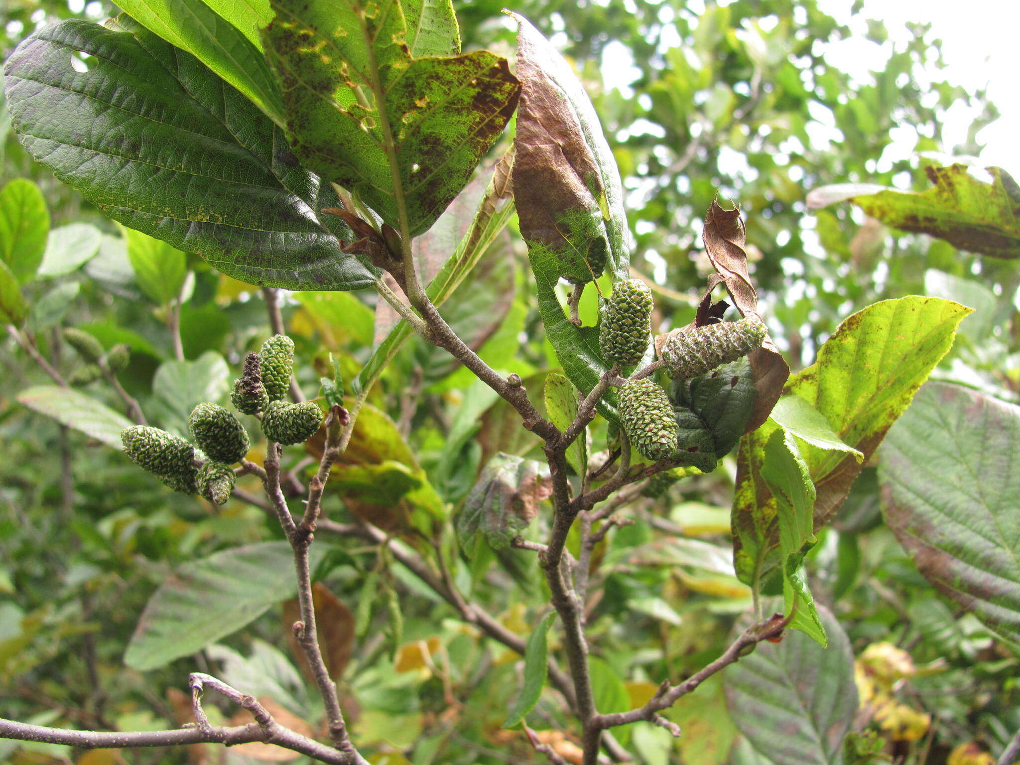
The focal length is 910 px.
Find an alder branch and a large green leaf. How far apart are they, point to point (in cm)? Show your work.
Alder branch: pixel (697, 677), depth ≈ 17.6 cm
Large green leaf: pixel (848, 412), depth ≈ 16.8 cm
Gap across the image ≈ 5.8 cm
Depth gap = 17.6 − 16.8 = 0.8 cm
Straight-line distance = √(gap across the image² + depth gap²) = √(5.8² + 0.8²) = 5.9 cm
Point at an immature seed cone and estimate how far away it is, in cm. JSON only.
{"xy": [711, 347], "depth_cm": 13.9}
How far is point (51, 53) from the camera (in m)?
0.152
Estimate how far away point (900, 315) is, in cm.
16.1
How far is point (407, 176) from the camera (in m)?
0.142
